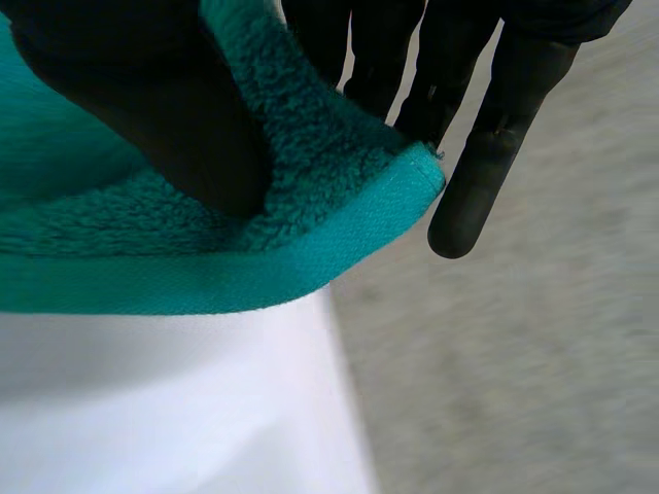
point <221, 422> range from camera - 37 centimetres.
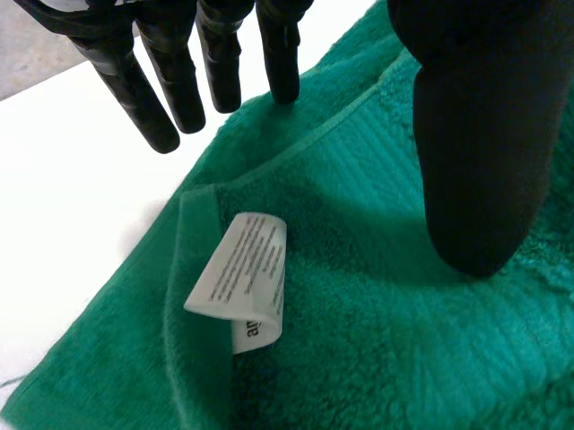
point <72, 46> range from camera - 48 centimetres.
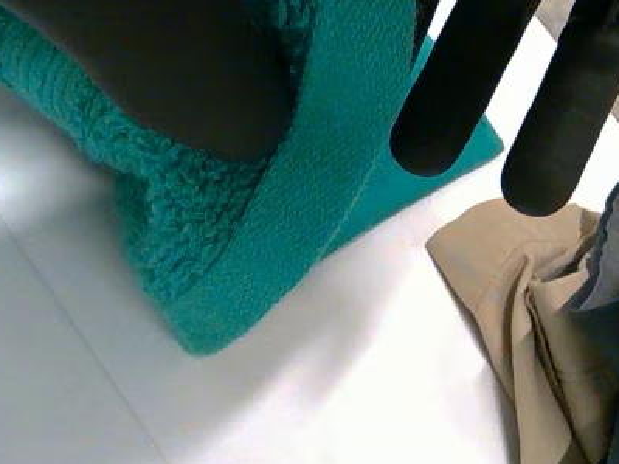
point <455, 176> range from camera - 31 centimetres.
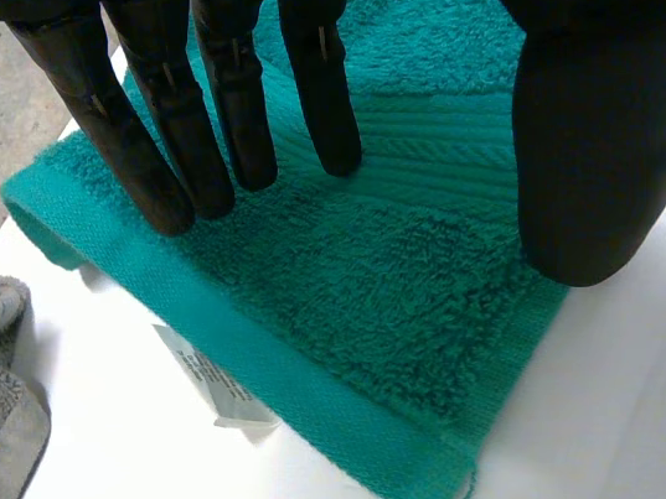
point <128, 490> range from camera - 16 centimetres.
